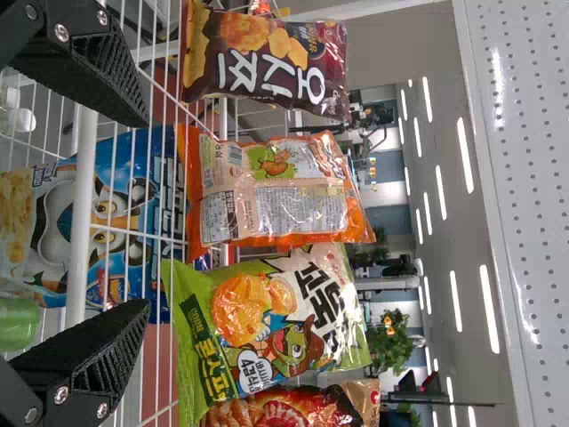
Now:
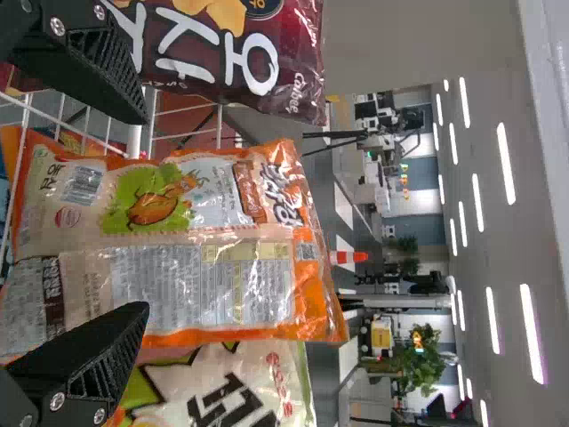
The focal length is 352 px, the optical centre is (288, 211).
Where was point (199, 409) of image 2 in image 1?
[300, 276]
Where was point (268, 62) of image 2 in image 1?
[319, 84]
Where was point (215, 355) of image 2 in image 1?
[300, 253]
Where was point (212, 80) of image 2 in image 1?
[291, 96]
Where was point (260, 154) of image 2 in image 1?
[317, 139]
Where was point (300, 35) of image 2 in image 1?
[335, 67]
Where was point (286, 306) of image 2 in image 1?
[343, 221]
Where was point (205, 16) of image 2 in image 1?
[287, 58]
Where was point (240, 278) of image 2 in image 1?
[320, 205]
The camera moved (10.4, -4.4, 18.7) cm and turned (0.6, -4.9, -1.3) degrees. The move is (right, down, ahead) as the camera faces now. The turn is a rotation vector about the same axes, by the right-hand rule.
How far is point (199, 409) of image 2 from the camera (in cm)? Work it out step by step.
Same point in image 1: (300, 276)
Lens distortion: small
Corrected for the turn = (300, 276) rotated by (-0.6, 4.9, 1.3) degrees = (329, 281)
Disparity in x = 329 − 199 = 130 px
Pixels from centre = 329 − 288 = 41 px
Depth = (focal length × move right − pixels from centre × move ahead) ÷ disparity = (352 × 10.4 − 41 × 18.7) ÷ 130 = (3660.8 − 766.7) ÷ 130 = 2894.1 ÷ 130 = 22.3 cm
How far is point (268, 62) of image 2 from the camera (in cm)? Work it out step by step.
Same point in image 1: (319, 84)
Lens distortion: small
Corrected for the turn = (319, 84) rotated by (-0.6, 4.9, 1.3) degrees = (352, 88)
Disparity in x = 352 − 268 = 84 px
Pixels from centre = 352 − 288 = 64 px
Depth = (focal length × move right − pixels from centre × move ahead) ÷ disparity = (352 × 10.4 − 64 × 18.7) ÷ 84 = (3660.8 − 1196.8) ÷ 84 = 2464 ÷ 84 = 29.3 cm
